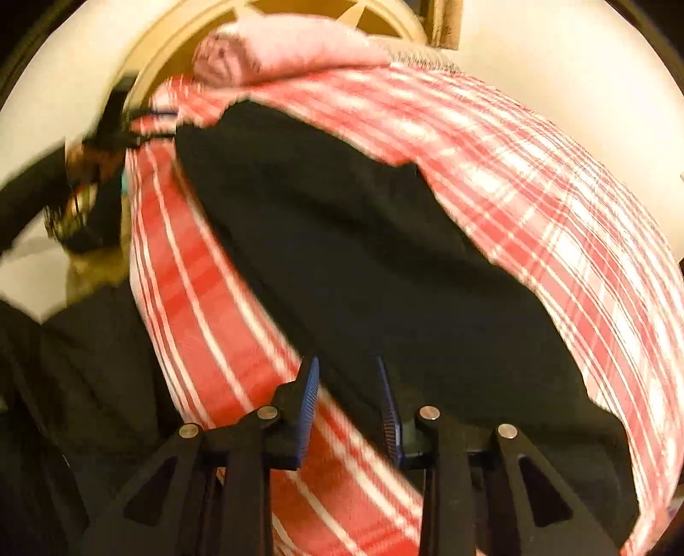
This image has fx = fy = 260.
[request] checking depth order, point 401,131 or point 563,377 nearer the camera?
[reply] Point 563,377
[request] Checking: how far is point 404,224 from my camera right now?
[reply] 250 mm
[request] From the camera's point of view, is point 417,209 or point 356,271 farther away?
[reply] Point 417,209
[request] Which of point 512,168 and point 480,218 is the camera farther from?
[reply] Point 512,168
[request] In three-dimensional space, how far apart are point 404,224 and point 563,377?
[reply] 227 mm
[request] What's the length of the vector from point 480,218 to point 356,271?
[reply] 194 mm
